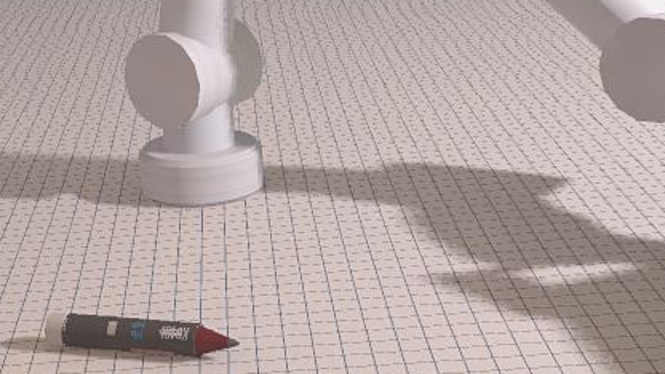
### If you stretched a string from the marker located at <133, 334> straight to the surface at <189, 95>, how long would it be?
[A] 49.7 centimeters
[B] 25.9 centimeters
B

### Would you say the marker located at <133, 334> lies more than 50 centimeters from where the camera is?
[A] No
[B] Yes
B

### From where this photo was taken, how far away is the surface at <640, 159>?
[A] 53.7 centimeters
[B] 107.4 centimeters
B

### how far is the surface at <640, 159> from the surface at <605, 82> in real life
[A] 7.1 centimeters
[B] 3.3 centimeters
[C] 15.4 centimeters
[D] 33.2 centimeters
C

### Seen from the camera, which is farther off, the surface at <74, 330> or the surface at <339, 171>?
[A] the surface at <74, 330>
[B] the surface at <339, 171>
B

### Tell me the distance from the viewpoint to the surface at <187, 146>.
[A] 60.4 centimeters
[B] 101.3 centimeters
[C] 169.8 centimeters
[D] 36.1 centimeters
B

